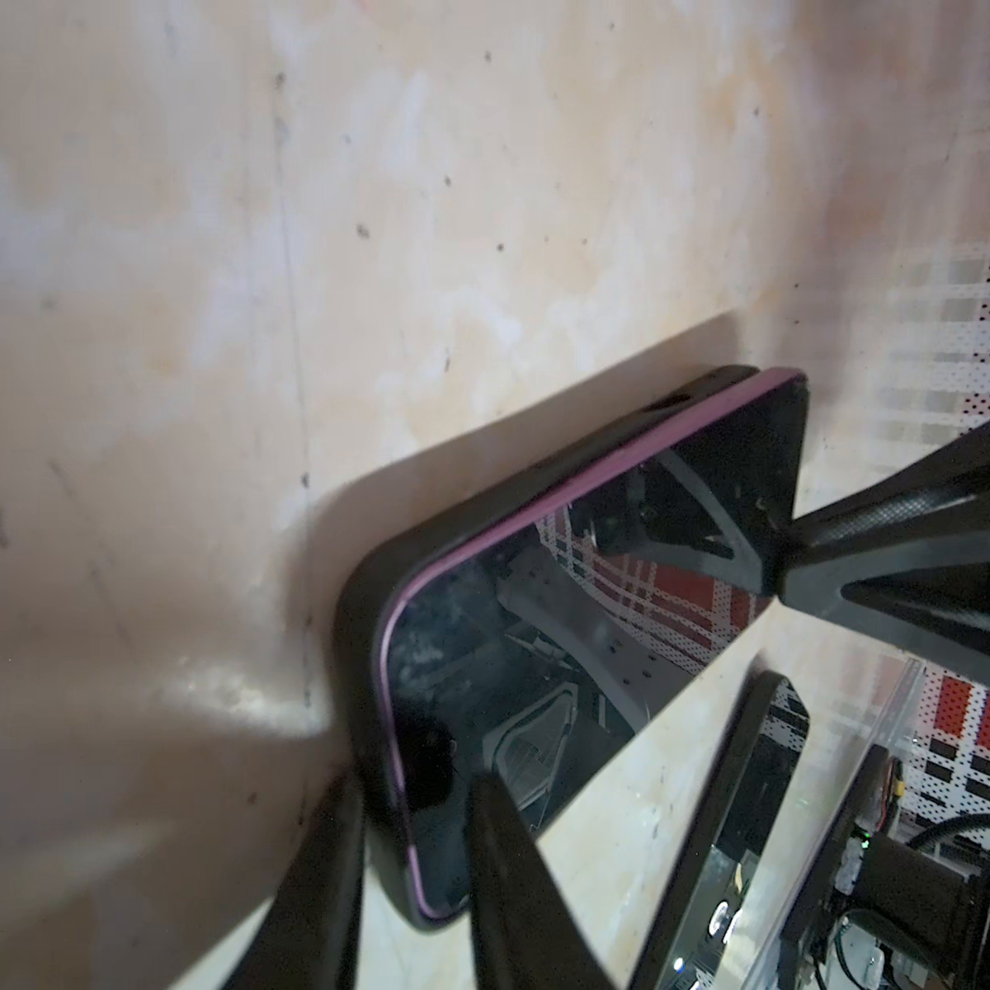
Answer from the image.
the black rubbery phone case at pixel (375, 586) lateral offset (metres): left 0.005
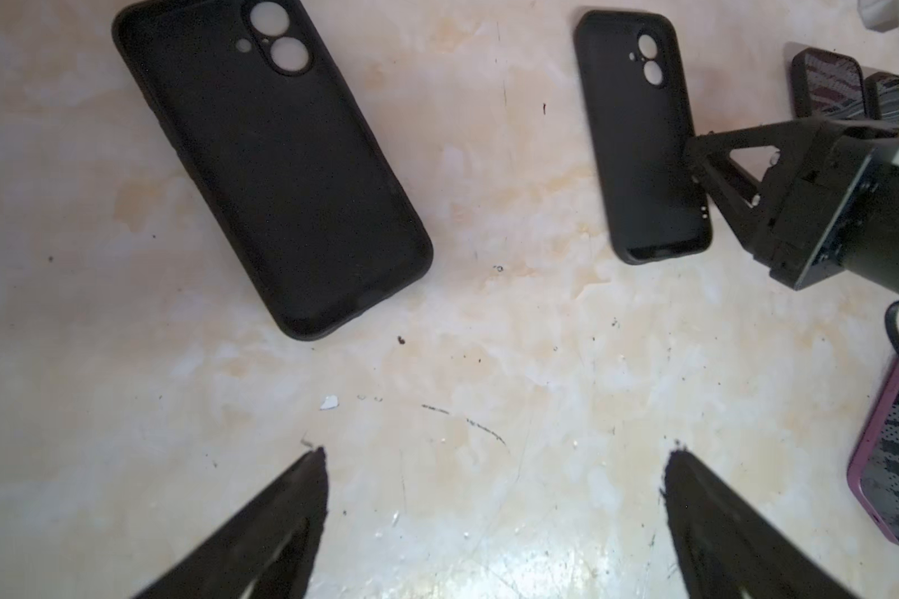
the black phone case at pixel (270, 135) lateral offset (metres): left 0.101
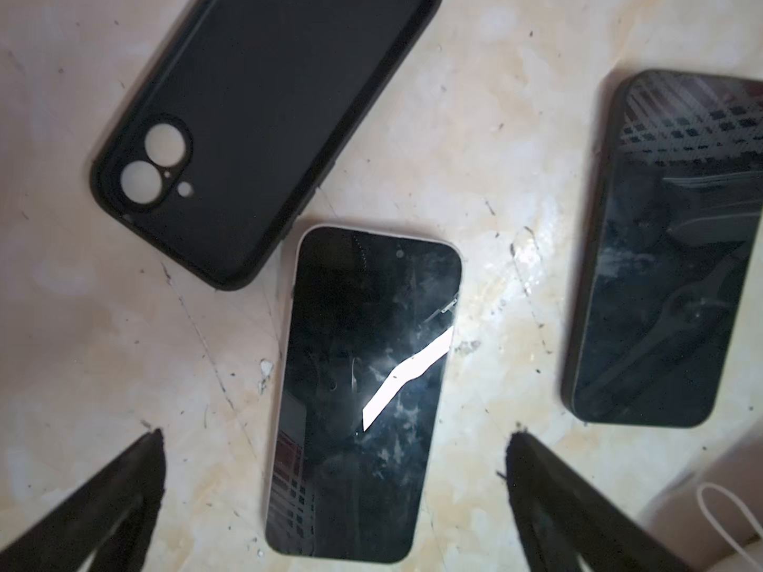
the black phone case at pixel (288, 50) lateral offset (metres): left 0.017
